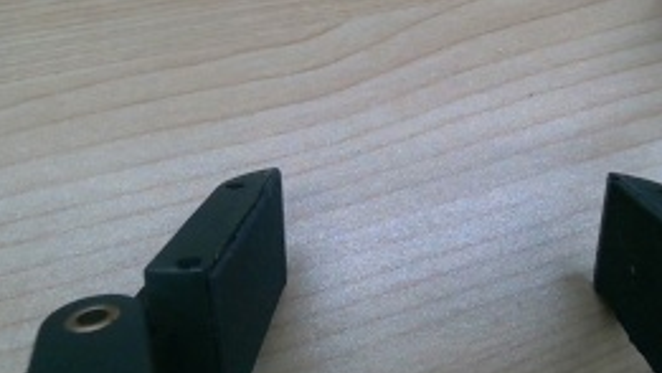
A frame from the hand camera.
lens-to-surface at (447,125) distance: 125mm
the surface at (105,72) vs the surface at (100,287) farther: the surface at (105,72)
the surface at (533,24) range from camera: 138mm
the surface at (270,77) distance to camera: 135mm
the surface at (270,77)–the surface at (194,267) distance: 77mm
